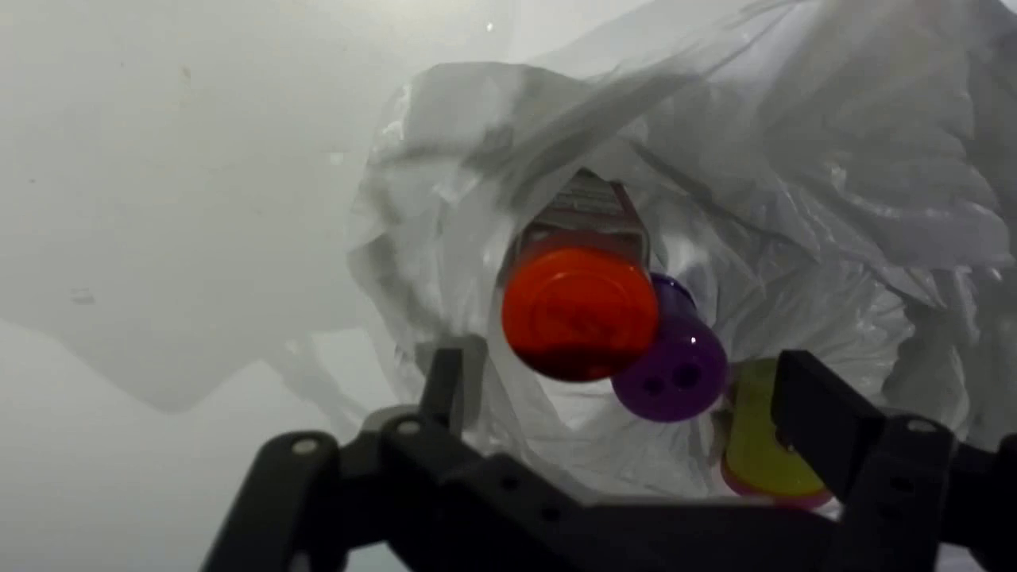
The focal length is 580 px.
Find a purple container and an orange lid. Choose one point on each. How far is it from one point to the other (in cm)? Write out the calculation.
Purple container: pixel (669, 386), depth ≈ 23.0 cm
Orange lid: pixel (581, 300), depth ≈ 16.3 cm
Offset in the image plane ≈ 5.6 cm
Depth offset = 23.0 − 16.3 = 6.7 cm
Total distance = √(offset in the image plane² + depth offset²) = √(5.6² + 6.7²) = 8.7 cm
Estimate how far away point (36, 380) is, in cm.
32.0
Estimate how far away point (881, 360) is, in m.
0.278
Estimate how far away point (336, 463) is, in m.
0.106
